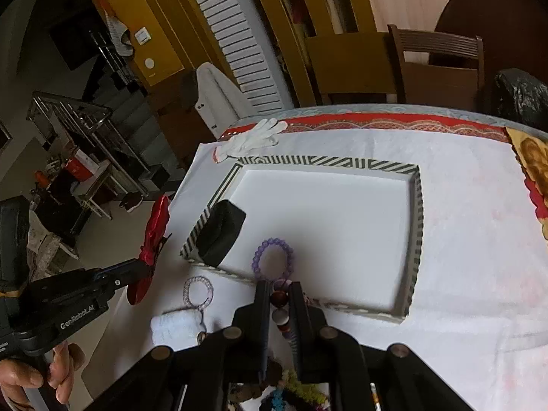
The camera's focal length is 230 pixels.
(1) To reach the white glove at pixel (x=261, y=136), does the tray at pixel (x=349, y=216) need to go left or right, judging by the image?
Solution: left
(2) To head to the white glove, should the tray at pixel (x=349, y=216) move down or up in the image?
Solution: up
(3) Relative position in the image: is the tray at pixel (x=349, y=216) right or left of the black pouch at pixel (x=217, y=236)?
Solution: right
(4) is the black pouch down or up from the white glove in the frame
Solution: down
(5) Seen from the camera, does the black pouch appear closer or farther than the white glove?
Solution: closer
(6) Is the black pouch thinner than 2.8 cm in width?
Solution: no
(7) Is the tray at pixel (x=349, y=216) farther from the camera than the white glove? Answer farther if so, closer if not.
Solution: closer
